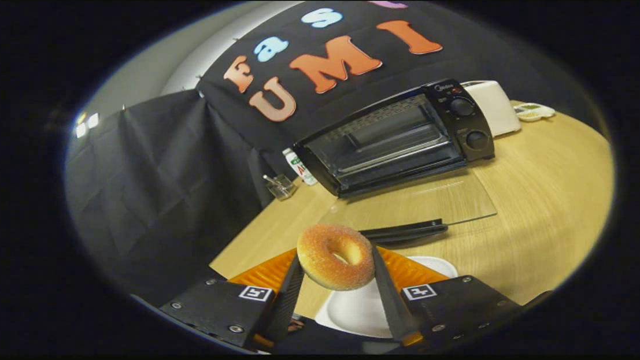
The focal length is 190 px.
Operator: Do you think point (488, 226) or point (417, 82) is closer to the camera?
A) point (488, 226)
B) point (417, 82)
Robot: A
Operator: Do you think point (363, 113) or point (336, 191) is closer to the camera?
A) point (363, 113)
B) point (336, 191)
Robot: A
Operator: Do you think point (298, 168) or point (474, 123) is closer to the camera?
A) point (474, 123)
B) point (298, 168)
Robot: A
Operator: So is point (400, 247) further from the camera than 14 cm, would you say?
A) No
B) Yes
Robot: B
